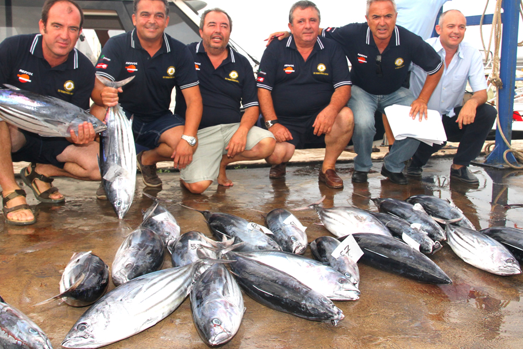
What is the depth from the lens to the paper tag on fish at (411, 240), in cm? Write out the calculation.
Edge pixels: (401, 235), (419, 248)
Real span across the view ≈ 12.4 cm
Span in pixels = √((419 - 401)² + (248 - 235)²) = 22 px
Focal length ≈ 440 px
Distance from the camera = focal length × real span / span in pixels = 440 × 12.4 / 22 = 248.0 cm
